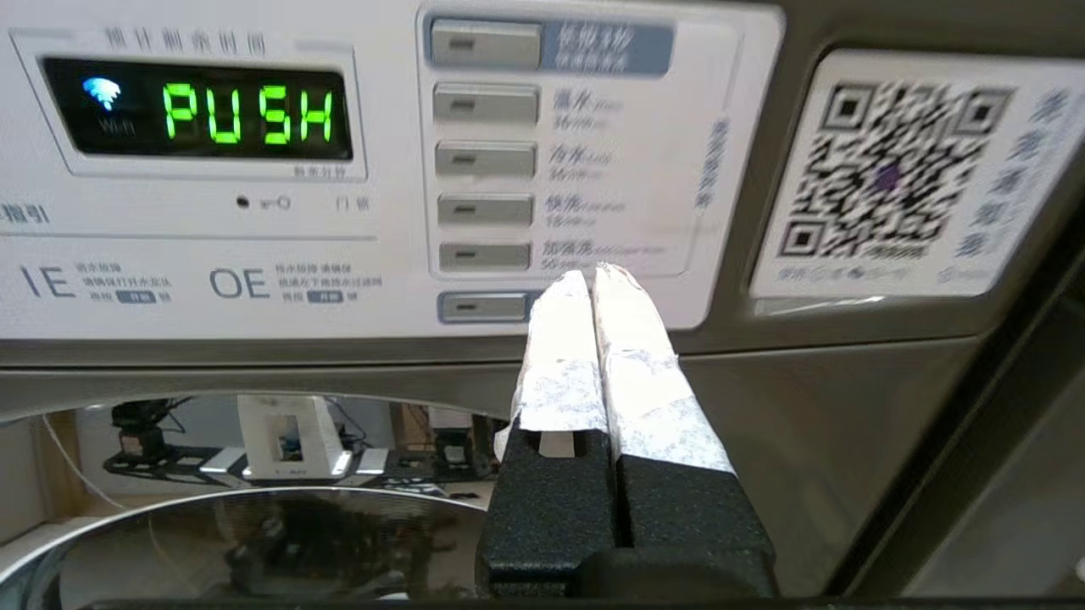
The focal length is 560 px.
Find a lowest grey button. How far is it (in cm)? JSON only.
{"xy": [472, 43], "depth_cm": 14.9}
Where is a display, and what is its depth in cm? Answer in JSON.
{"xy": [141, 108], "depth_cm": 15.0}
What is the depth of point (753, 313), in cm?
22.3
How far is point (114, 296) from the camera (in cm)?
17.9
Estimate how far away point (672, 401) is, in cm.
8.7
